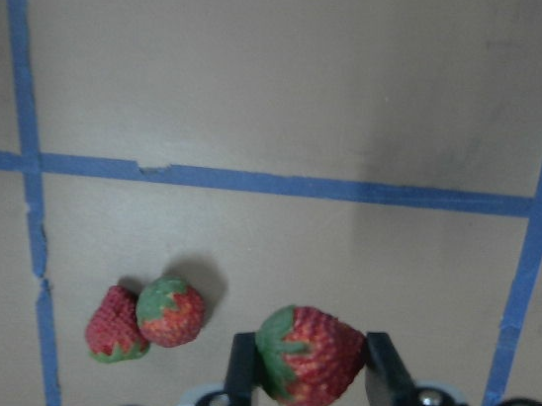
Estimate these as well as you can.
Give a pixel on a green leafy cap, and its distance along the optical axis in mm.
x=274, y=346, 135 millimeters
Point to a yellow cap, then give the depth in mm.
Not in frame
